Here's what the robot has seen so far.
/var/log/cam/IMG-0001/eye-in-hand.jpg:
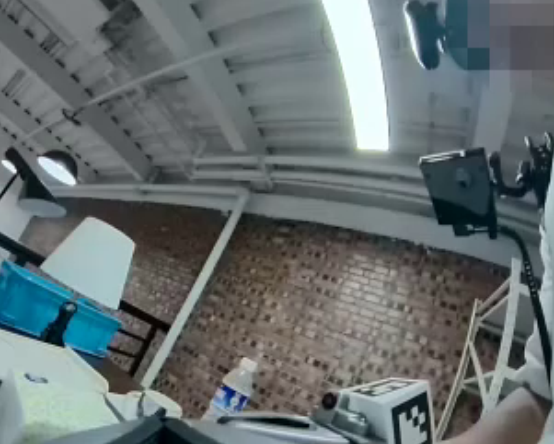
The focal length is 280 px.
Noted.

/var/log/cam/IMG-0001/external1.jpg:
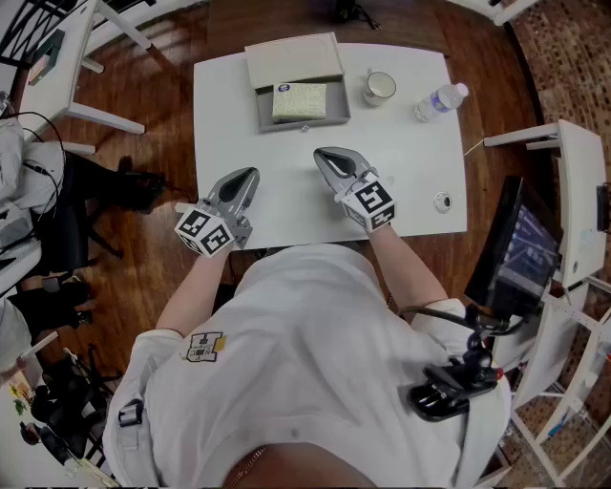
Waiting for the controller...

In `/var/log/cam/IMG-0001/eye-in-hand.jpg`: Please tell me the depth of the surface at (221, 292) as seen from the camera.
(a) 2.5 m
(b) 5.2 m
a
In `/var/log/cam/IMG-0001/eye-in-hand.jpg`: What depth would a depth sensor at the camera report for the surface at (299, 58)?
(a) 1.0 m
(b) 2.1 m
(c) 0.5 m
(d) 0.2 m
b
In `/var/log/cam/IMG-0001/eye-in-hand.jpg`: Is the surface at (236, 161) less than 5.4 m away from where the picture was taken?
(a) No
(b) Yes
b
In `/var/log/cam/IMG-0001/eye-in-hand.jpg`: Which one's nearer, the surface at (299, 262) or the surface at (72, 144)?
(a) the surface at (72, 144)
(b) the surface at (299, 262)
b
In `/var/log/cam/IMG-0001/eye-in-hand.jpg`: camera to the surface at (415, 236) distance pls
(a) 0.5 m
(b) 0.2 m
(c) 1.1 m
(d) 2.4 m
d
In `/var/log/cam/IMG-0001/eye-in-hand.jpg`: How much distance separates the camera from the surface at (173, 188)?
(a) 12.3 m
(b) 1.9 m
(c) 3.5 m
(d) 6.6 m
c
